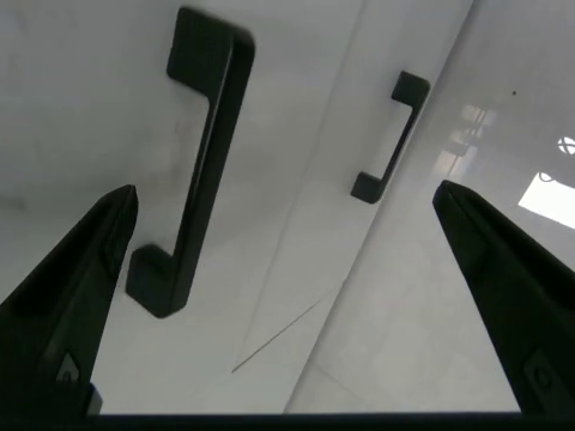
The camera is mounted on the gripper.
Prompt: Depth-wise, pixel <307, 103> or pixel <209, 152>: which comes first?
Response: Pixel <209, 152>

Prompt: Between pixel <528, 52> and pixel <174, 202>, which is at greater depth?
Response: Pixel <528, 52>

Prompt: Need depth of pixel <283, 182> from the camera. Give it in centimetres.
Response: 24 cm

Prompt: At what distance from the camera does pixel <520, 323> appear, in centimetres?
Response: 10 cm

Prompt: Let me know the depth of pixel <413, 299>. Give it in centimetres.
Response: 53 cm

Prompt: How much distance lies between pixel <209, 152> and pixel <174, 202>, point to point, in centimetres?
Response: 3 cm

